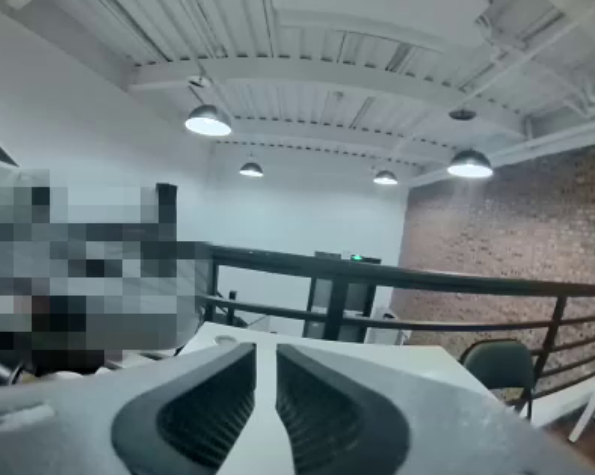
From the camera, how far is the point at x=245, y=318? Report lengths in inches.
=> Approximately 201.3 in
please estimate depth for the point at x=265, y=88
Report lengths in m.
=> Approximately 2.978 m
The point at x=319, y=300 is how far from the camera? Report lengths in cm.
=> Approximately 597.0 cm
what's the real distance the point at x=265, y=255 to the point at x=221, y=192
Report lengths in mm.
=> Approximately 5137 mm
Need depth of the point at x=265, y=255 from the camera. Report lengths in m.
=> Approximately 0.858 m
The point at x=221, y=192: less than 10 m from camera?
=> Yep
